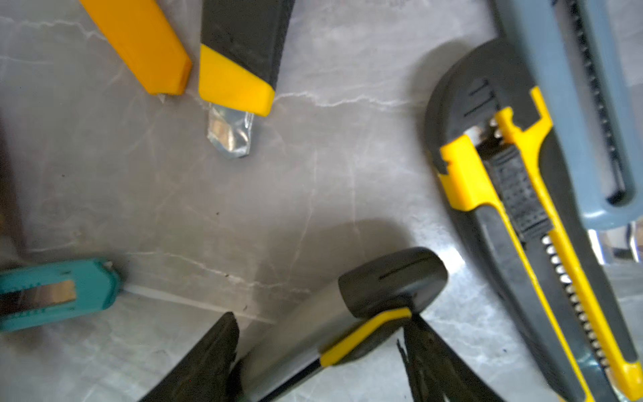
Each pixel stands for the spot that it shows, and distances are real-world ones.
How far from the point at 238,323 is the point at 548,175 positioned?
131mm

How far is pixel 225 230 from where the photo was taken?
99mm

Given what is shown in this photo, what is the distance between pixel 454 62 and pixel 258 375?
12.8 cm

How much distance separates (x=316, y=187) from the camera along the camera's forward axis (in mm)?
93

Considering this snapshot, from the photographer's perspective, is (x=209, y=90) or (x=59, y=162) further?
(x=59, y=162)

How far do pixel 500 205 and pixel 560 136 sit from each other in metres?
0.028

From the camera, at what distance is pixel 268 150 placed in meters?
0.092

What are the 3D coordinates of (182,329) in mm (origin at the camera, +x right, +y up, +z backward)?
(-66, -59, -108)

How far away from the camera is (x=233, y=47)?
76 millimetres

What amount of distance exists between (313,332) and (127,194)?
98mm

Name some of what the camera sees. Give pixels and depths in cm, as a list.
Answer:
- yellow-and-black utility knife (522,208): 7.2 cm
- art knife (375,295): 7.5 cm

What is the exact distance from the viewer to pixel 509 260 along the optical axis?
76 mm

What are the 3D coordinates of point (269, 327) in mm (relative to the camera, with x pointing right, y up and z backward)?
(-23, -56, -104)

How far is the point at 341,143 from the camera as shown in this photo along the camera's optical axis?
89 millimetres

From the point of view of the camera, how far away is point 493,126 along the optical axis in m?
0.073

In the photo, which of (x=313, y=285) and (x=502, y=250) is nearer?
(x=502, y=250)

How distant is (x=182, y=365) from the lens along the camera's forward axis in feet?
0.218
